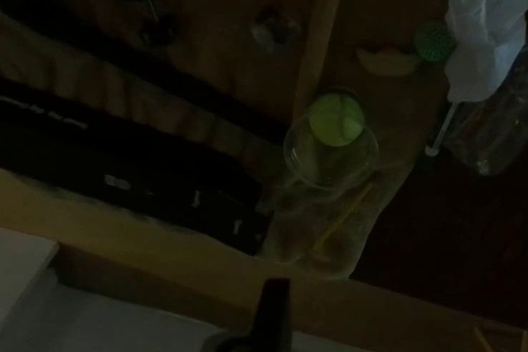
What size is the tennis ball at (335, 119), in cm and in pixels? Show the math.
Real size ≈ 5.8 cm
Edge pixels: (312, 131), (360, 107)
Size in the image = √((360 - 312)² + (131 - 107)²) = 54 px
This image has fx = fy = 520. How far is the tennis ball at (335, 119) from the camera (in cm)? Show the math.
Depth = focal length × real size / size in the image = 520 × 5.8 / 54 = 55.9 cm
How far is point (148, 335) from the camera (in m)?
2.05
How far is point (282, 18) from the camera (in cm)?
53.5
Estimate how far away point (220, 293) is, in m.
1.97
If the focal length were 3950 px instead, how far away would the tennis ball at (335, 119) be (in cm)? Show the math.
Depth = focal length × real size / size in the image = 3950 × 5.8 / 54 = 424.3 cm
